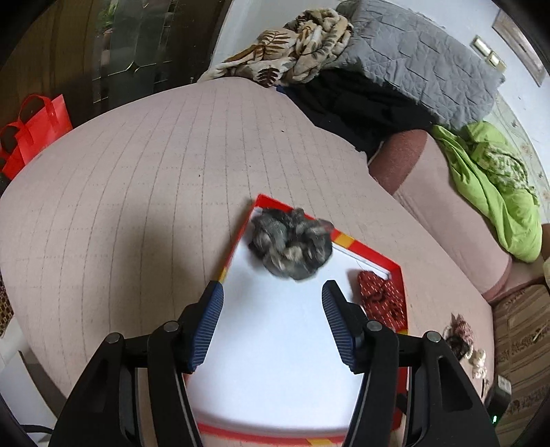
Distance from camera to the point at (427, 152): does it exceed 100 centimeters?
No.
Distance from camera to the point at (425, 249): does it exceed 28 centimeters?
Yes.
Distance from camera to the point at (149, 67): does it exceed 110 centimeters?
No.
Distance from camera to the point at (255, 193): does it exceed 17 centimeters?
Yes.
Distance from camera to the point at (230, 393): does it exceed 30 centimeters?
No.
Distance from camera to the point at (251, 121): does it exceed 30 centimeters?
Yes.
